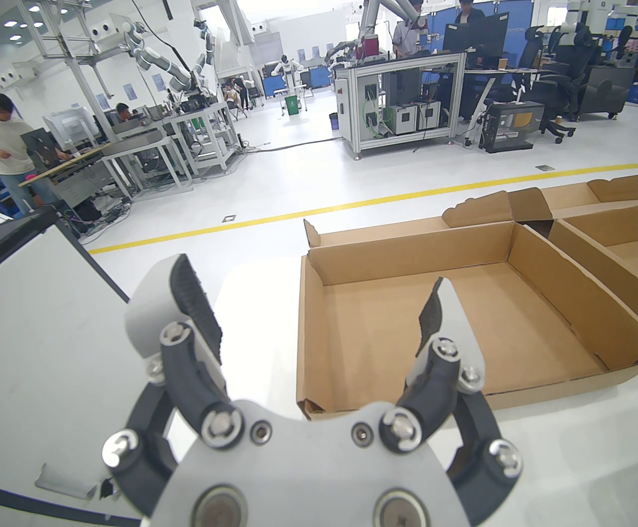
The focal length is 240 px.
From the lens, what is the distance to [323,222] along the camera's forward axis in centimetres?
200.3

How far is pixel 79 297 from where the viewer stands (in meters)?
0.413

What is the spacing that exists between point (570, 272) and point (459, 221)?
25.9cm

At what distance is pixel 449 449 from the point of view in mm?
205

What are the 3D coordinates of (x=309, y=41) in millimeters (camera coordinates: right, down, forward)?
(-30, -4657, 4678)

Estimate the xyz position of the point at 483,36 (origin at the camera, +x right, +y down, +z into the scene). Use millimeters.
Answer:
(1709, -2294, 2125)

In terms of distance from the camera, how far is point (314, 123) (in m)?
4.626

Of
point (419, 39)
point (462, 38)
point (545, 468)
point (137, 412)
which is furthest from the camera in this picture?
point (419, 39)

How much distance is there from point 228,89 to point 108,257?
167.59 inches

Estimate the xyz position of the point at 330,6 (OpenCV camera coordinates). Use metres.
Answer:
(0.368, -5.063, 4.292)

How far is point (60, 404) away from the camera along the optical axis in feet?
1.111

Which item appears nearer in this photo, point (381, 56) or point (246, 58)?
point (381, 56)

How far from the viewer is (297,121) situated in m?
4.905

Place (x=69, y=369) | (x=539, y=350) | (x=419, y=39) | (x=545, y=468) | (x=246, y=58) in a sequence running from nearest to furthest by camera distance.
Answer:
(x=545, y=468)
(x=539, y=350)
(x=69, y=369)
(x=419, y=39)
(x=246, y=58)

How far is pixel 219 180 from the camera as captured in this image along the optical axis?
3.235m

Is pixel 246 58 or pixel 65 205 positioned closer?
pixel 65 205

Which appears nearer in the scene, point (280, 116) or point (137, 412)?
point (137, 412)

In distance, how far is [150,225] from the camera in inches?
101.32

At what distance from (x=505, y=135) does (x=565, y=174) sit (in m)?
0.747

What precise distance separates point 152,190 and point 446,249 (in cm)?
417.6

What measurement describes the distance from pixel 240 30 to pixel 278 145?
275.6cm

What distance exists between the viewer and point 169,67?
2.608 m

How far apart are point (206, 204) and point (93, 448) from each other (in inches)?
106.72
